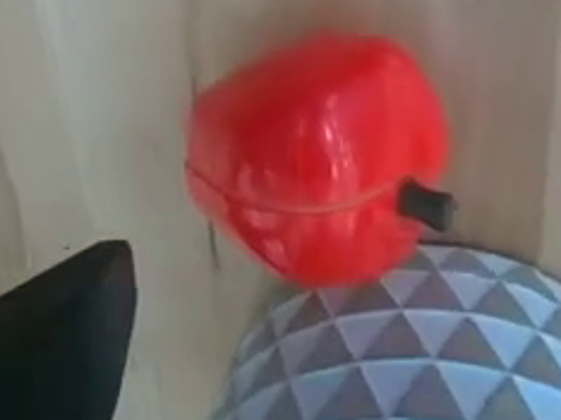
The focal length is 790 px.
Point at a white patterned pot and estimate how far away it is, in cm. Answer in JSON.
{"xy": [411, 411], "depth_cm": 16.0}
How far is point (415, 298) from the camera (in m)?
0.193
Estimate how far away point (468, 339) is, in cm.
17.9
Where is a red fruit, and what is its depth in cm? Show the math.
Pixel: (303, 169)
Opposite edges: (224, 229), (434, 89)
Span in pixels = √((434 - 224)² + (229 - 89)²) = 252 px
Real span ≈ 5.6 cm
Depth = focal length · real span / span in pixels = 790 · 5.6 / 252 = 17.6 cm
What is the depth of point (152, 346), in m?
0.256
